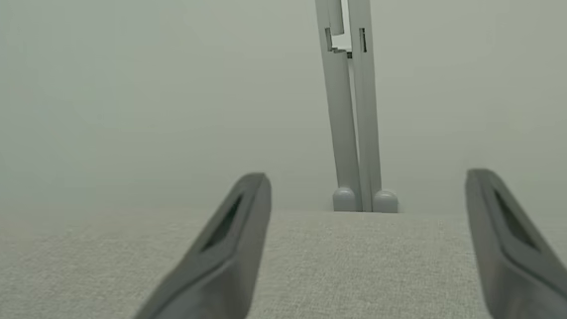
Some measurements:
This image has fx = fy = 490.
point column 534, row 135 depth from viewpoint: 66.8 centimeters
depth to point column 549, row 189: 69.0 centimeters
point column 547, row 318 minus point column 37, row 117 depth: -89.7 centimeters
